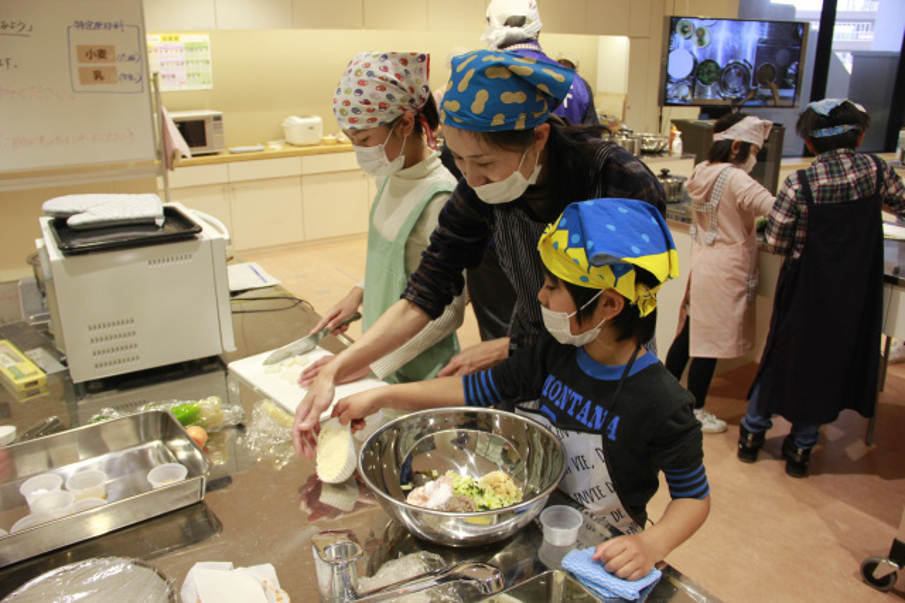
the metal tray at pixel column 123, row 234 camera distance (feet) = 8.5
